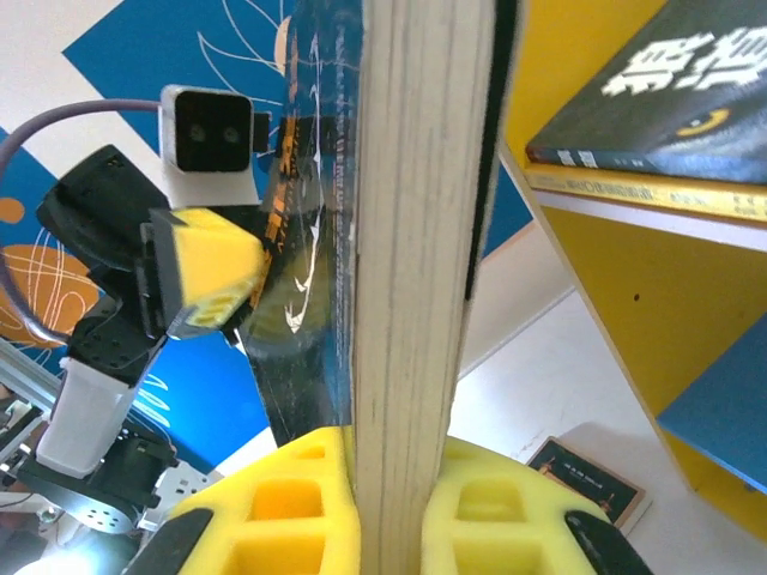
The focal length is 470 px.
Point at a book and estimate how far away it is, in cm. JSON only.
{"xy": [624, 502], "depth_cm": 50.9}
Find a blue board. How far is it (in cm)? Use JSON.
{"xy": [717, 416], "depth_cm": 39.9}
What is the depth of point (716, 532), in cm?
45.9
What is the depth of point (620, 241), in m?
0.352
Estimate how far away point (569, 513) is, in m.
0.062
